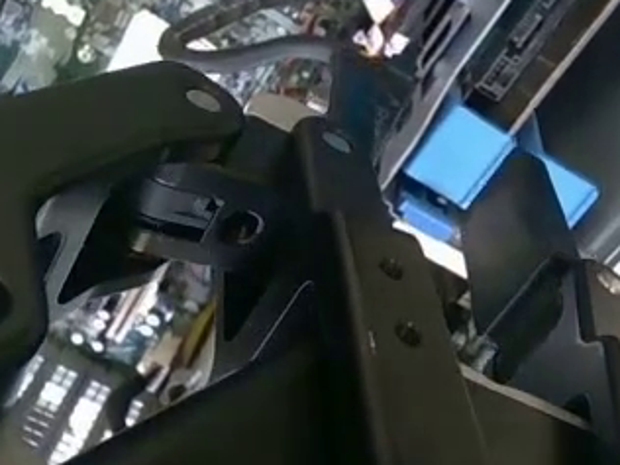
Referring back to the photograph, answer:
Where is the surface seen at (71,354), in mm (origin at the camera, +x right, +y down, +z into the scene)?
(-133, 68, 466)

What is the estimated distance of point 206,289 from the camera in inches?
16.79

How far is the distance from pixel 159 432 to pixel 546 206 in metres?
0.088

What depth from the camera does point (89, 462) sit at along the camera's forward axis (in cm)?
6.8

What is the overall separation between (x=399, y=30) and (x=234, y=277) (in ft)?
0.637

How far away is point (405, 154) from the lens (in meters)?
0.224

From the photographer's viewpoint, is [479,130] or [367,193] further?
[479,130]

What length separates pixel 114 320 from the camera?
446 mm

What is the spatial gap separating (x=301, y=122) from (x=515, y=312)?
46 millimetres

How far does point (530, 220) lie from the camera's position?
0.135 metres

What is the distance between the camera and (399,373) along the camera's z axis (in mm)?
78

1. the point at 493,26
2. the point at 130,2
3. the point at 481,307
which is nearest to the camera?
the point at 481,307

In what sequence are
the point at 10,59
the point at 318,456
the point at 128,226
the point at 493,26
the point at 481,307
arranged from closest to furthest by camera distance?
the point at 318,456
the point at 128,226
the point at 481,307
the point at 493,26
the point at 10,59

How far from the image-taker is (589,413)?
95 millimetres

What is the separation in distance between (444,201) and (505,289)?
101mm

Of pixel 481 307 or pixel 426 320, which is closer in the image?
pixel 426 320

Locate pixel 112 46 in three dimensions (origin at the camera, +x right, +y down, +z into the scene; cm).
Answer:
(-9.0, -8.6, 36.5)

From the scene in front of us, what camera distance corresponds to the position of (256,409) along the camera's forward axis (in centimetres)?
7.8

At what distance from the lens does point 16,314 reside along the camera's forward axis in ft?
0.231

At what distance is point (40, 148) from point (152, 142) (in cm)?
1.4

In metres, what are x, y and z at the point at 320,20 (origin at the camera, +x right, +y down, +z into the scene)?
(0.005, -0.092, 0.335)

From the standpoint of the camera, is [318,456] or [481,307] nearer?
[318,456]
